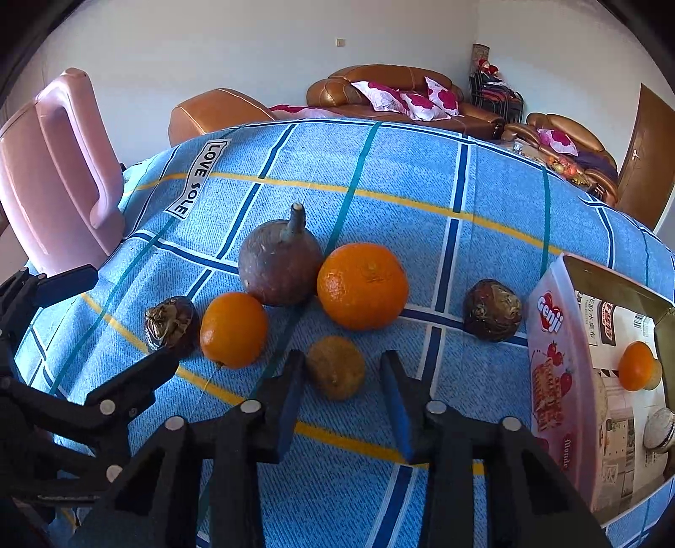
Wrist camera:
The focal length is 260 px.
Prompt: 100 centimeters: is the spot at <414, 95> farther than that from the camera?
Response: yep

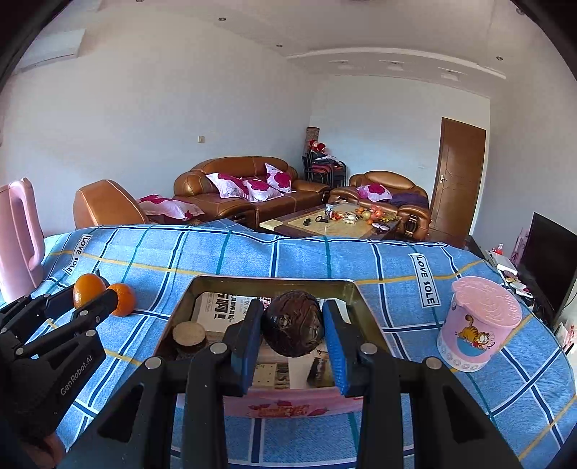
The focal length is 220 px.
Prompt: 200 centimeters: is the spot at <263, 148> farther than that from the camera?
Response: yep

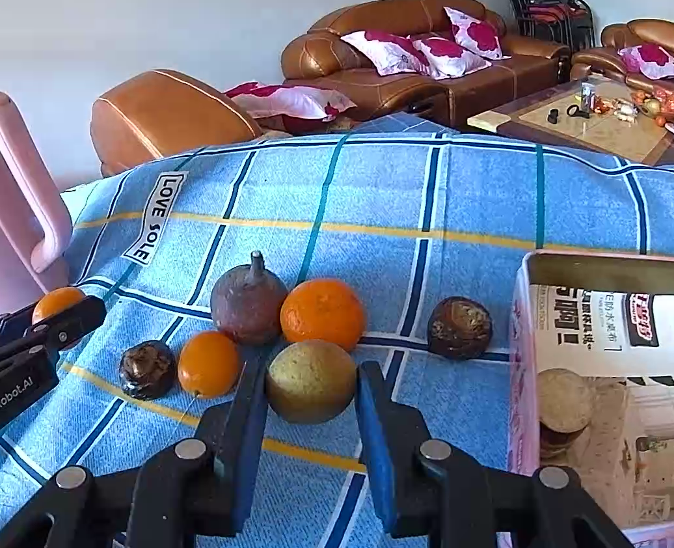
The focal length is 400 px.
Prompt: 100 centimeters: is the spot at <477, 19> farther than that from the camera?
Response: yep

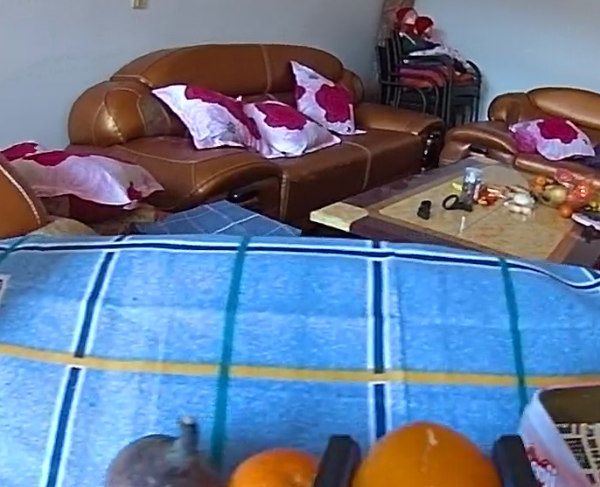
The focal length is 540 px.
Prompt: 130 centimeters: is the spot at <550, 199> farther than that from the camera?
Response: yep

